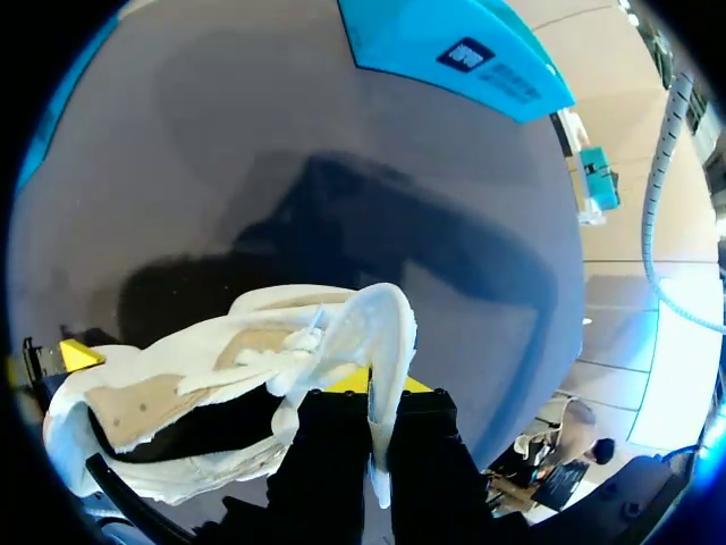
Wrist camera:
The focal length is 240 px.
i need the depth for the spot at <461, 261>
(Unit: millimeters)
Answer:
The camera sees the spot at <461, 261> at a depth of 248mm.
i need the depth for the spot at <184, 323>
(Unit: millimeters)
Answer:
The camera sees the spot at <184, 323> at a depth of 127mm.
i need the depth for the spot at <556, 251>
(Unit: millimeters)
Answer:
The camera sees the spot at <556, 251> at a depth of 398mm.
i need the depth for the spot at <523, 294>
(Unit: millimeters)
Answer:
The camera sees the spot at <523, 294> at a depth of 321mm.
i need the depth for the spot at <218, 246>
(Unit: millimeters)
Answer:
The camera sees the spot at <218, 246> at a depth of 140mm.
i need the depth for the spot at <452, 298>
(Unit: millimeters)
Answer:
The camera sees the spot at <452, 298> at a depth of 242mm.
